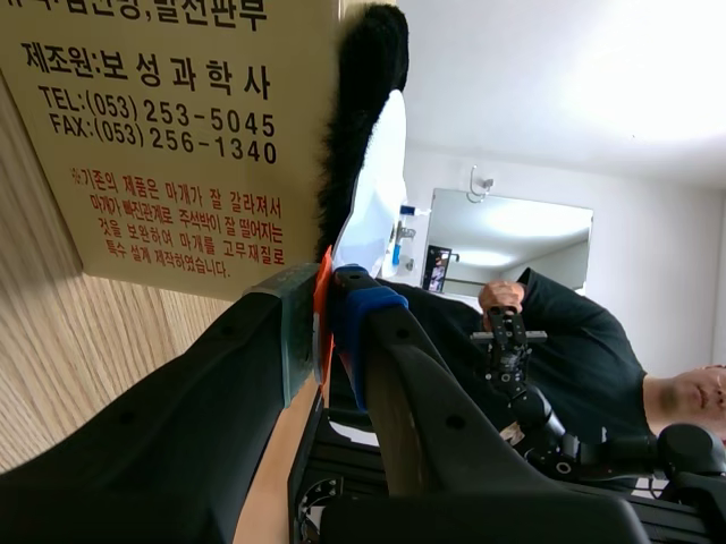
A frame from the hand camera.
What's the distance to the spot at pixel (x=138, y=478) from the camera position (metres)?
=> 0.055
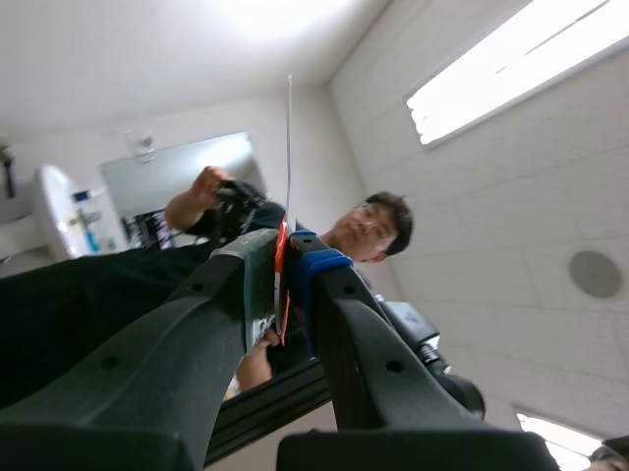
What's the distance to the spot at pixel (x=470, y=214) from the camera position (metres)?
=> 1.887
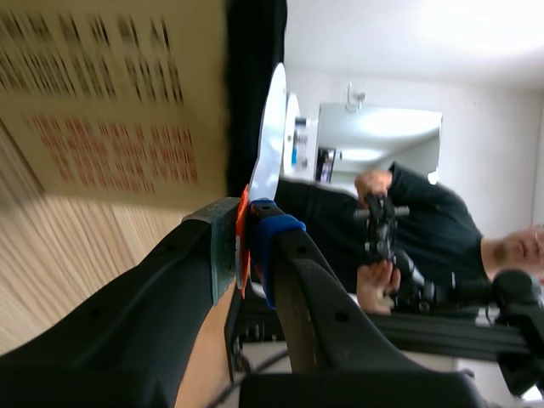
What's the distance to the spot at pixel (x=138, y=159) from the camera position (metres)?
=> 0.140
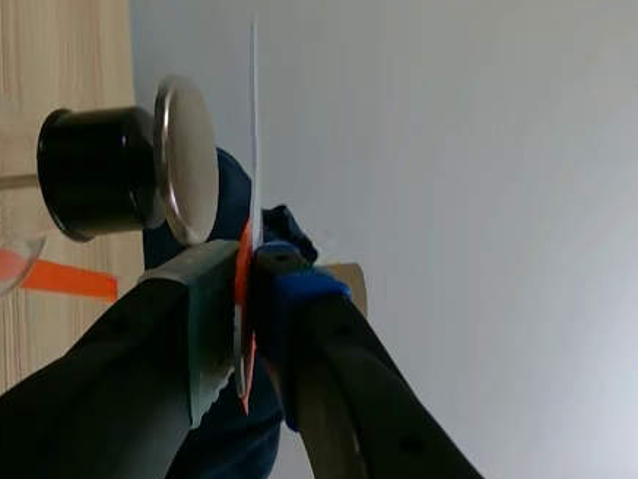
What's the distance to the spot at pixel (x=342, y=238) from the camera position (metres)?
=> 1.115
